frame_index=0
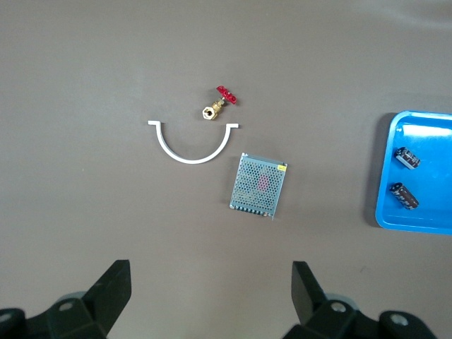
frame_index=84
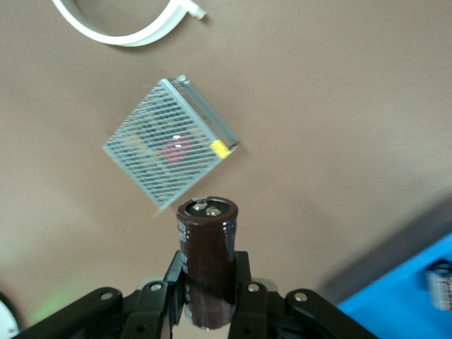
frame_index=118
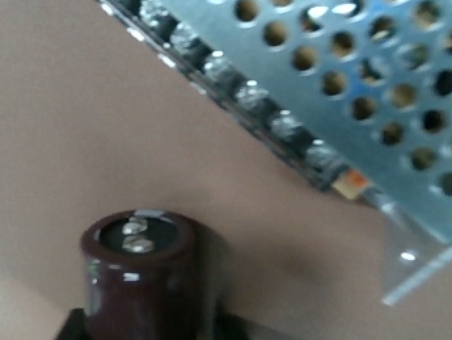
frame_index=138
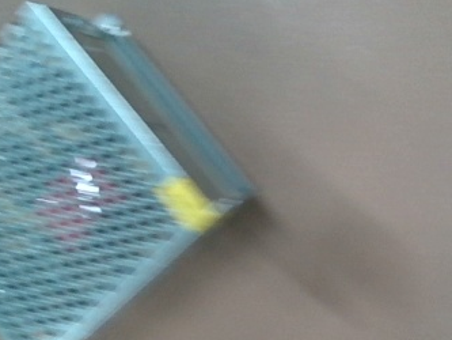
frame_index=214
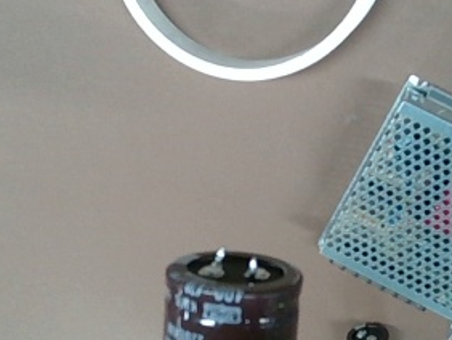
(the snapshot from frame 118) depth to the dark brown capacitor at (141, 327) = 13 centimeters
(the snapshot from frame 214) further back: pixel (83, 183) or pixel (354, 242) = Pixel (83, 183)
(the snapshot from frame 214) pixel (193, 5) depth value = 39 centimeters
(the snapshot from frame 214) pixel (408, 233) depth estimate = 36 centimeters
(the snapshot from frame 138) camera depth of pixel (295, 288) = 22 centimeters
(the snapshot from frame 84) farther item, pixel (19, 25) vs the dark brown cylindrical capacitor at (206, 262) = Pixel (19, 25)
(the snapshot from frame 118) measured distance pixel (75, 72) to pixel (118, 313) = 7 centimeters
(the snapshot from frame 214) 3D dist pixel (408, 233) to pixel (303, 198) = 8 centimeters
